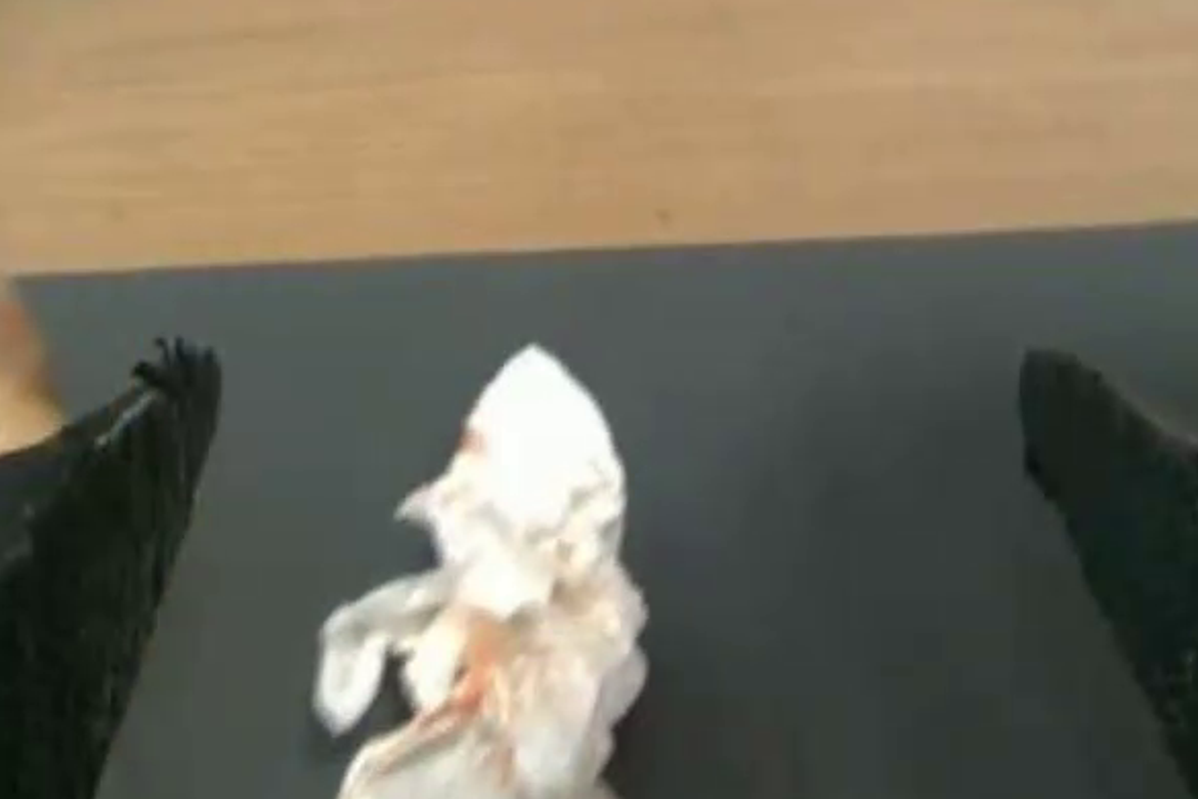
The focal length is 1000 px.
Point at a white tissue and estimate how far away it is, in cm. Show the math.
Pixel: (508, 642)
Edge pixels: (321, 666), (644, 616)
Apparent size = √((644 − 321)² + (666 − 616)²) = 327 px
Actual size ≈ 6.1 cm
Distance = focal length × actual size / apparent size = 1000 × 6.1 / 327 = 18.7 cm
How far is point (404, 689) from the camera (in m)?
0.196
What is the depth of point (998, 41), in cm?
39.8
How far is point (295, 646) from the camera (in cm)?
21.2
